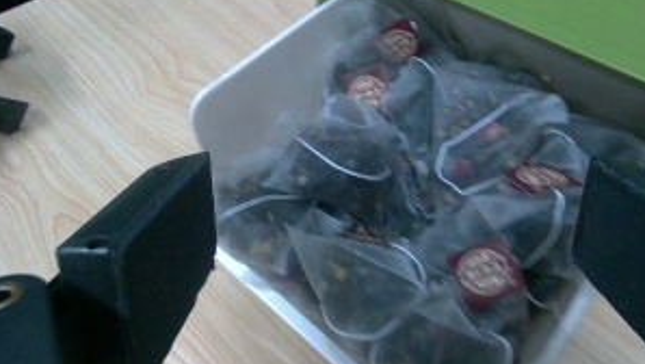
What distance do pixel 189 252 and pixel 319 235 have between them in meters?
0.093

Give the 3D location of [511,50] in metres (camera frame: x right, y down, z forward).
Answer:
(0.084, -0.058, 0.202)

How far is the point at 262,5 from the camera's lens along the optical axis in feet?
1.320

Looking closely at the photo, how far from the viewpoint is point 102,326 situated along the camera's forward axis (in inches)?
2.63

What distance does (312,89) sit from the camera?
20.7 centimetres

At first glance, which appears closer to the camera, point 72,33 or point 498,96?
point 498,96

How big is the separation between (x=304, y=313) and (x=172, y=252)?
104mm

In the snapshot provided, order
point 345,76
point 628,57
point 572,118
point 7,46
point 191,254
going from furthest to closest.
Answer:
point 7,46 → point 345,76 → point 572,118 → point 628,57 → point 191,254

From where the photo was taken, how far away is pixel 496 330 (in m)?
0.150

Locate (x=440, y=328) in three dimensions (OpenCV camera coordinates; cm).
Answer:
(3.6, 4.4, 14.3)

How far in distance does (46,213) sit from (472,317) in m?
0.251

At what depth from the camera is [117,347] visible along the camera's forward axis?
0.223 ft

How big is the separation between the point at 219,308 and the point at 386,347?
4.42 inches

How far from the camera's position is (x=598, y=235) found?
86mm

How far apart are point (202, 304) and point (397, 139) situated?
0.133 meters

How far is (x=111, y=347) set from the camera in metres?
0.068

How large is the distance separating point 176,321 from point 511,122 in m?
0.133

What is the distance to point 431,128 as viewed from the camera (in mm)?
180

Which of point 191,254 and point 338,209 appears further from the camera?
point 338,209

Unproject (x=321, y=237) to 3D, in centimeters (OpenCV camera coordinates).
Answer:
(0.0, 2.0, 17.5)

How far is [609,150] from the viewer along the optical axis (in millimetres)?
162

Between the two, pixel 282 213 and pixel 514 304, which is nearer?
pixel 514 304

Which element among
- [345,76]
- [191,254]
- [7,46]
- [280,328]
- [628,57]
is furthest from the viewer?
[7,46]
